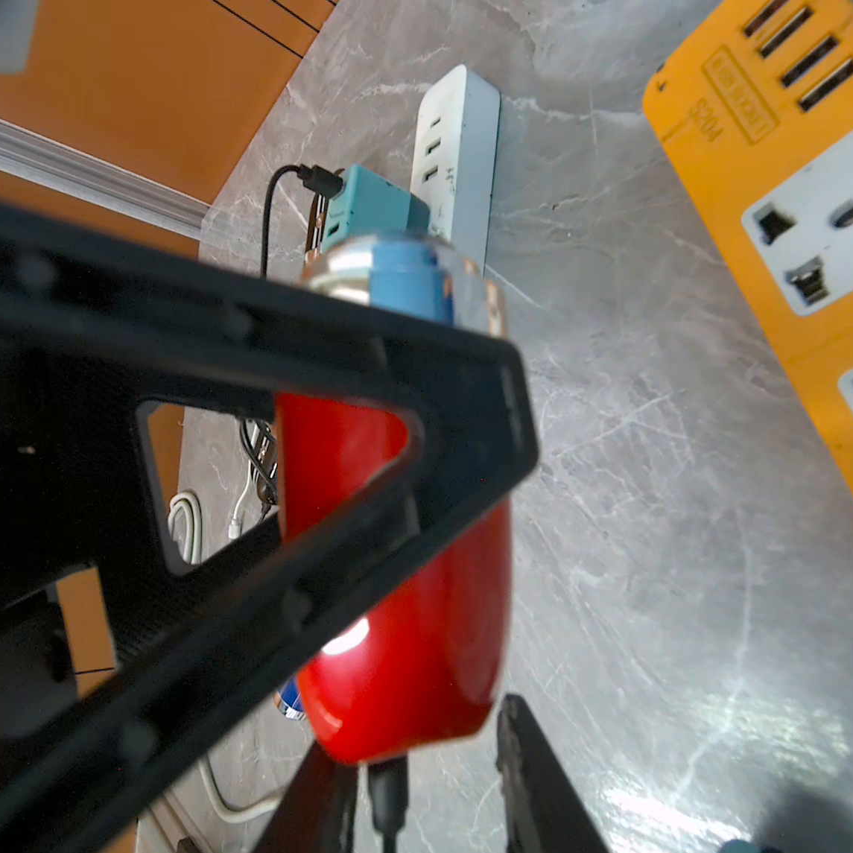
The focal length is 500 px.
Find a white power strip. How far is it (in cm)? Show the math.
Location: (457, 128)
Opposite edges: (414, 160), (494, 168)
Size in pixels = √((494 − 414)² + (168 − 160)²) = 80 px
Actual size ≈ 4.4 cm
Depth = focal length × actual size ÷ size in pixels = 500 × 4.4 ÷ 80 = 27.5 cm
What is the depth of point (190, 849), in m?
0.473
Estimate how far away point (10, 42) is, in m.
0.094
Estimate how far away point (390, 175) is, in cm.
34.6
